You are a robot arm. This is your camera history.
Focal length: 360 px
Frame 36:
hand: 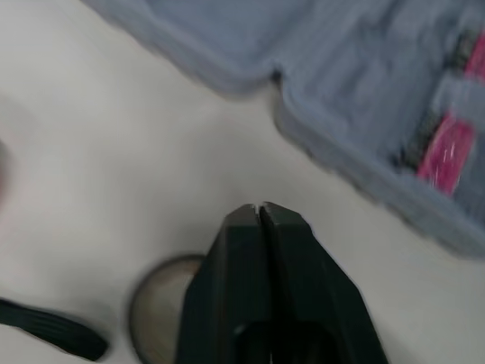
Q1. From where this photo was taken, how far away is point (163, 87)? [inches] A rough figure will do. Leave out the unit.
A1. 6

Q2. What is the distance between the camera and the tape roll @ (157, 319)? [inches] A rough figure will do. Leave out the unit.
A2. 5

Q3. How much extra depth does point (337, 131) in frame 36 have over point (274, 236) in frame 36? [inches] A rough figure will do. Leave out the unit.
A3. 3

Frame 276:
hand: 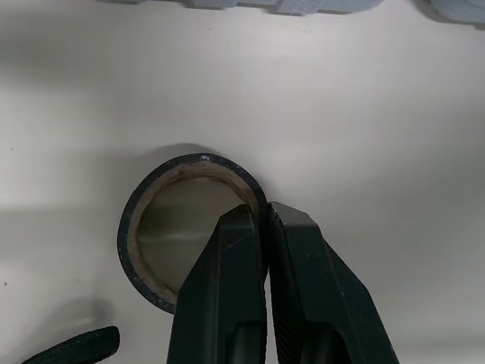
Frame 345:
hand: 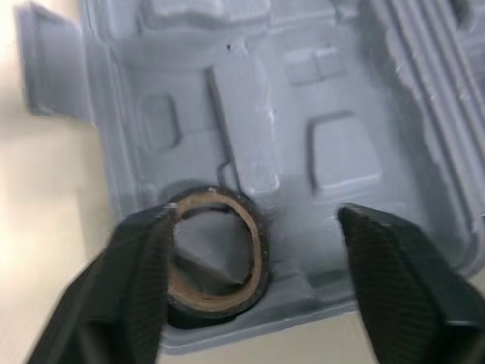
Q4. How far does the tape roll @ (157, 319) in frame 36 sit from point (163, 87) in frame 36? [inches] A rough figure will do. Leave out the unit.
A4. 4

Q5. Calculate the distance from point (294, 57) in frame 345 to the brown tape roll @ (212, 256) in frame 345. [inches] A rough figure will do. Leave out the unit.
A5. 3

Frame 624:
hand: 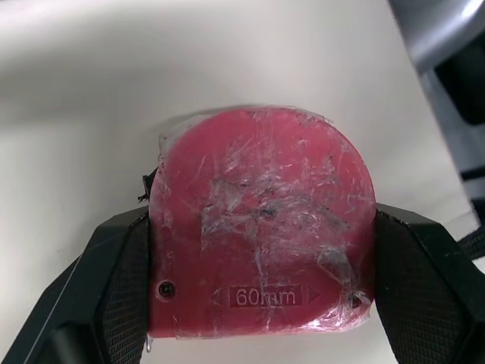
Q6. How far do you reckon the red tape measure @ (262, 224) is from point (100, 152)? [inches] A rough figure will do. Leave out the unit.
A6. 2

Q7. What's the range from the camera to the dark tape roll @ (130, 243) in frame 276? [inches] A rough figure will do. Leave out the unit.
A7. 4

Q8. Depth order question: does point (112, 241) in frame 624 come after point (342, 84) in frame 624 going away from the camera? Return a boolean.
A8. False

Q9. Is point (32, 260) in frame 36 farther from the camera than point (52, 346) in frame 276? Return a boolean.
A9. True

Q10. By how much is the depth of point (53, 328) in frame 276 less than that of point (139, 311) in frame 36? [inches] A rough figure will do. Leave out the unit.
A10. 1

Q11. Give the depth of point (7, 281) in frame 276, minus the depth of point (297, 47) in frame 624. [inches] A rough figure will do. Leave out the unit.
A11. -1

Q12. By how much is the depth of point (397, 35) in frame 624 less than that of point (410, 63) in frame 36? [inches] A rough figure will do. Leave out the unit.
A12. 3

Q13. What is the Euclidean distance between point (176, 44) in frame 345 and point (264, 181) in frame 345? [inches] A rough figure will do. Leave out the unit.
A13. 3

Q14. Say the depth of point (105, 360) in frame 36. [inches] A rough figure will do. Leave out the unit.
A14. 4

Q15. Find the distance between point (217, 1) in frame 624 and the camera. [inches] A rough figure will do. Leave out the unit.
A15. 5

